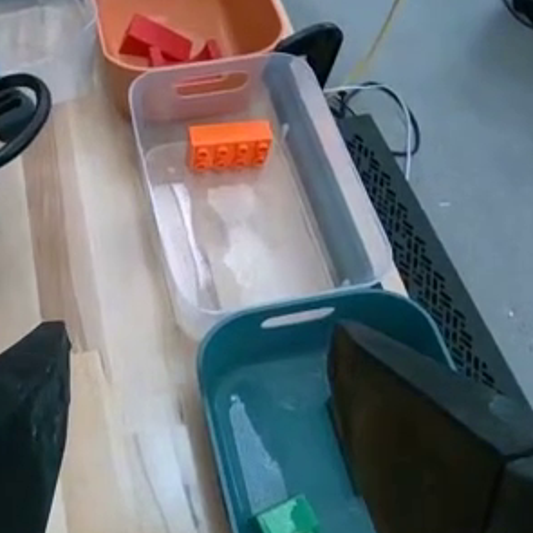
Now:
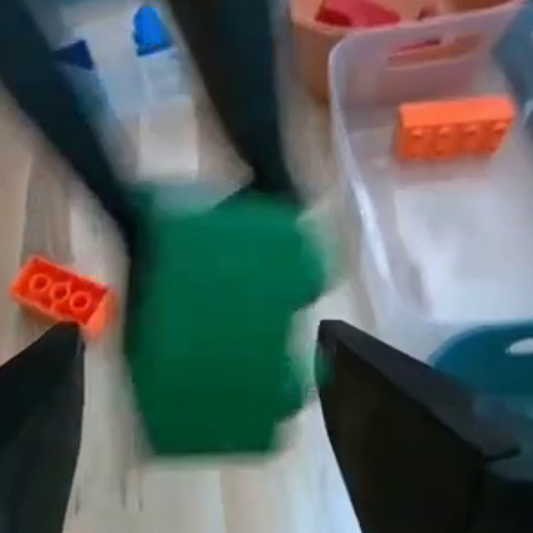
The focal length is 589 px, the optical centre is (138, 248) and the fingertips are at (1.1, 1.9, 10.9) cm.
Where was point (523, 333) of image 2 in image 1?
[270, 312]
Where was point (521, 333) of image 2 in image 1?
[265, 316]
